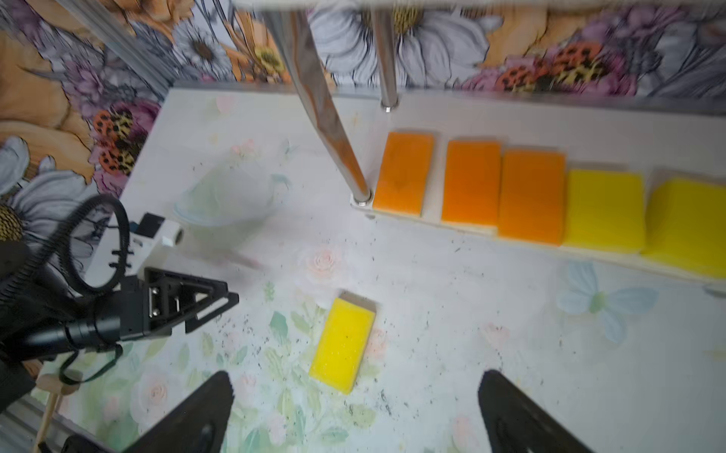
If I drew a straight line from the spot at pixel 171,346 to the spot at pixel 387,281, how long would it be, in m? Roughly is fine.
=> About 0.41 m
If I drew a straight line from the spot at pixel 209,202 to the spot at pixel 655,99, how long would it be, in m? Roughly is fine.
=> About 0.81 m
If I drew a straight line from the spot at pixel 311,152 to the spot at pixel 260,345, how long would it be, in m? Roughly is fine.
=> About 0.35 m
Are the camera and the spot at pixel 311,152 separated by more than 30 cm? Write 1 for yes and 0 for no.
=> 1
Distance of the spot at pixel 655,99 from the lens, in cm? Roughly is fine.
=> About 41 cm
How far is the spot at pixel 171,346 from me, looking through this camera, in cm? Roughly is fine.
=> About 46 cm
